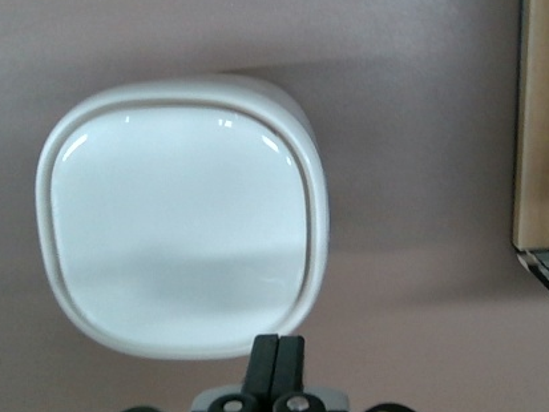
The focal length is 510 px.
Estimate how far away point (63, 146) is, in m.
0.223
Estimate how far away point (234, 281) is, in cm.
23.9
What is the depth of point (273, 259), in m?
0.238
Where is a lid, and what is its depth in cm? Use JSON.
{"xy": [181, 194], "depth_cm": 22.8}
